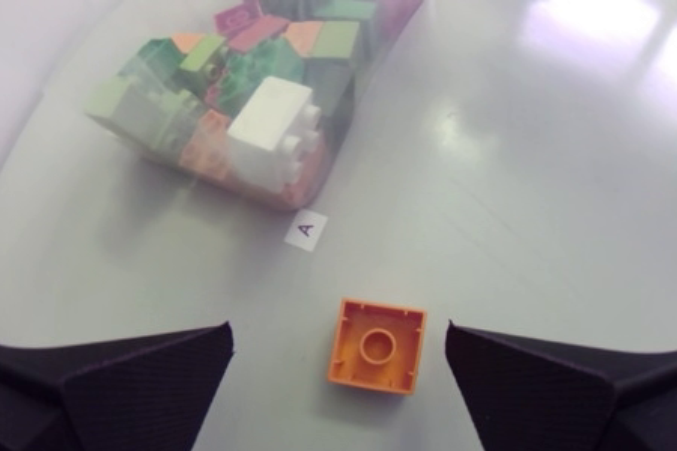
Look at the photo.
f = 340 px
Is the orange duplo brick @ 376,346 narrow enough to fit in the gripper, which opens to 7.5 cm?
Options: No | Yes
Answer: Yes
To get to the orange duplo brick @ 376,346, what vertical direction in the photo does the small white label need to move in?
Options: up | down
Answer: down
